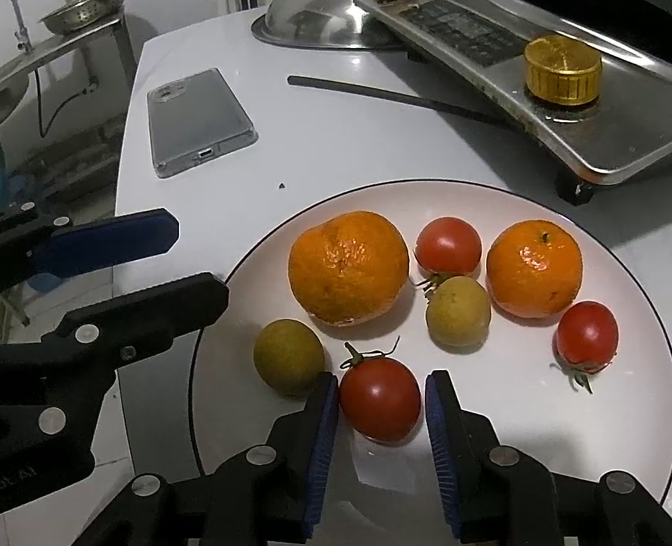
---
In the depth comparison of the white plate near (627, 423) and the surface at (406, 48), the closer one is the white plate near (627, 423).
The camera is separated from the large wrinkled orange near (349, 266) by 0.13 m.
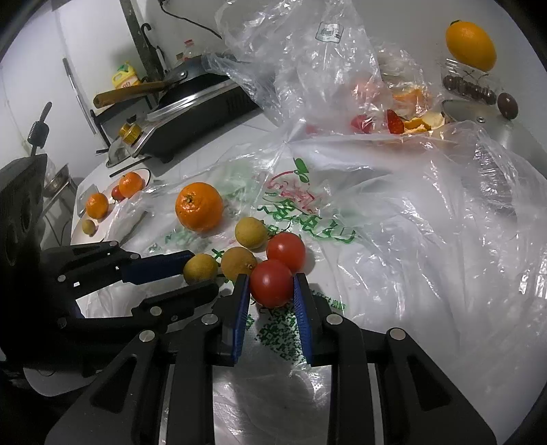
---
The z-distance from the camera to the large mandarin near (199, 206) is 0.17 m.
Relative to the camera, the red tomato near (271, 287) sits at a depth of 0.11 m.
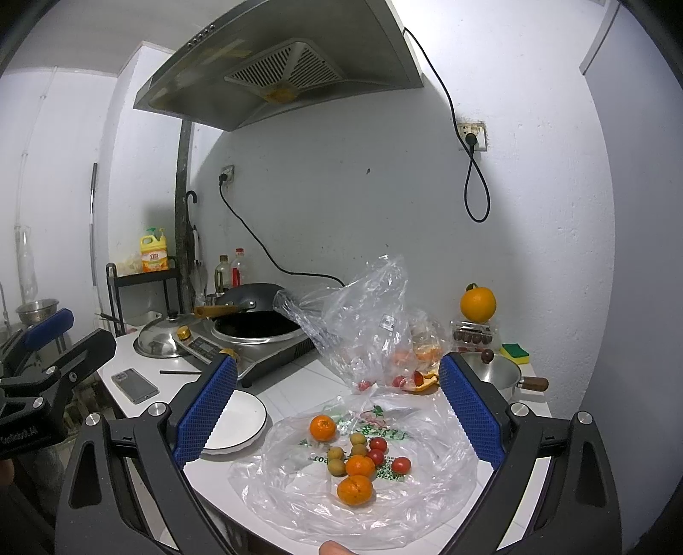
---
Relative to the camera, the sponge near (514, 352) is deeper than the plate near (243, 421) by 0.19 m.
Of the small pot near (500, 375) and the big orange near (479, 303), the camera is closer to the small pot.
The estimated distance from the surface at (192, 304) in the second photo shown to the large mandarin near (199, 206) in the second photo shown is 0.08 m.
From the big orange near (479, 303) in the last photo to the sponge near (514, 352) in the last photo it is 0.22 m.
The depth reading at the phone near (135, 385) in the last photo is 0.45 m.
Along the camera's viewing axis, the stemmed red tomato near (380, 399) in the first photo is 0.11 m out.
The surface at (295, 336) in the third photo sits 0.64 m from the camera.
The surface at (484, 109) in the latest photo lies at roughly 0.59 m from the camera.
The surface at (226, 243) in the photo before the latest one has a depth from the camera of 0.18 m.
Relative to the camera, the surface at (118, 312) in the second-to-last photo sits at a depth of 0.15 m.
